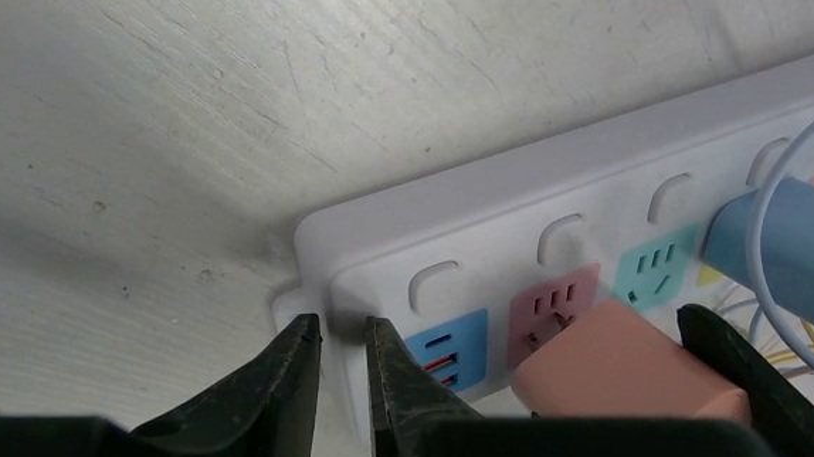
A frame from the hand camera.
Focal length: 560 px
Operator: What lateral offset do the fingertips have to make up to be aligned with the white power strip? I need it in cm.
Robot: right: 3.5 centimeters
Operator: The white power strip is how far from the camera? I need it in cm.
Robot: roughly 15.1 centimeters
